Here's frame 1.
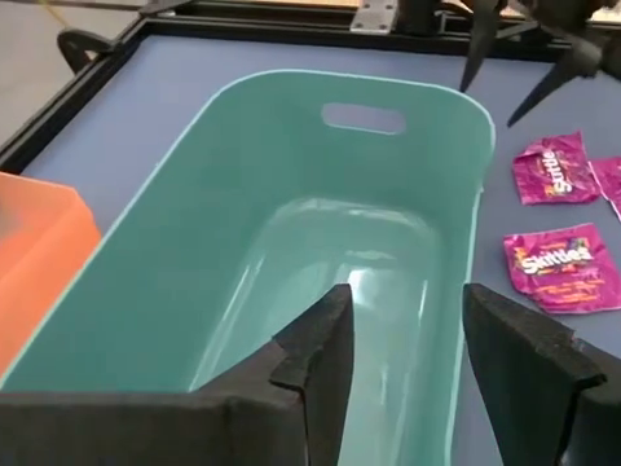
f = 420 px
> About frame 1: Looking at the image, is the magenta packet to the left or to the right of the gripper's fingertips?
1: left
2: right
2: right
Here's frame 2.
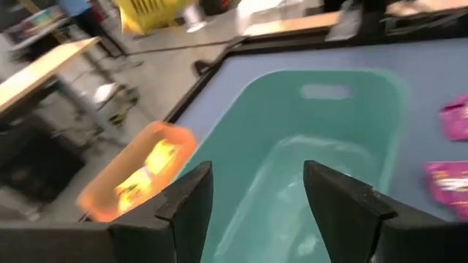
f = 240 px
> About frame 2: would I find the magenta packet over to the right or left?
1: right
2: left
1: right
